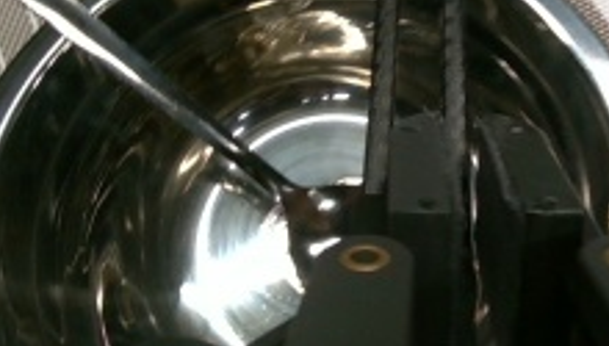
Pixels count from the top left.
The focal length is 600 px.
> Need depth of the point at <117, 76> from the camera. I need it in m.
0.138 m
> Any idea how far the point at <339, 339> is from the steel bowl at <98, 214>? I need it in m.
0.103 m
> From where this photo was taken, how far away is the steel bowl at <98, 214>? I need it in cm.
14.9 cm
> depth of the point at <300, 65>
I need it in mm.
160 mm
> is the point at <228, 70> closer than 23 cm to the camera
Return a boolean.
True
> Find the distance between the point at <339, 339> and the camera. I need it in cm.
5.9 cm
